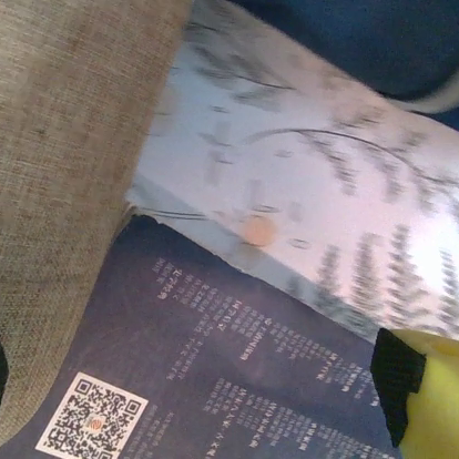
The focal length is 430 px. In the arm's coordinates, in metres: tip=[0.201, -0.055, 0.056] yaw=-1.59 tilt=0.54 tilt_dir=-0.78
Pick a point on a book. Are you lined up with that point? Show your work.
Book: pixel (194, 359)
Spot straight below the gripper: (132, 298)
Offset right in the image ≈ 0.018 m
Offset up in the image ≈ -0.021 m
Image right, in the arm's axes = (cos(yaw), sin(yaw)) = (cos(-1.59), sin(-1.59)) = (-0.019, -1.000)
Image up, in the arm's axes = (-sin(yaw), cos(yaw)) = (1.000, -0.019)
Move = offset right * image right + offset up * image up = 0.018 * (-0.019, -1.000) + (-0.021) * (1.000, -0.019) = (-0.021, -0.018) m
New position = tip + move = (0.201, -0.055) + (-0.021, -0.018) = (0.180, -0.073) m
Distance to move = sqrt((-0.021)^2 + (-0.018)^2) = 0.028 m
Lined up (within 0.02 m)? 0.028 >= 0.02, so no
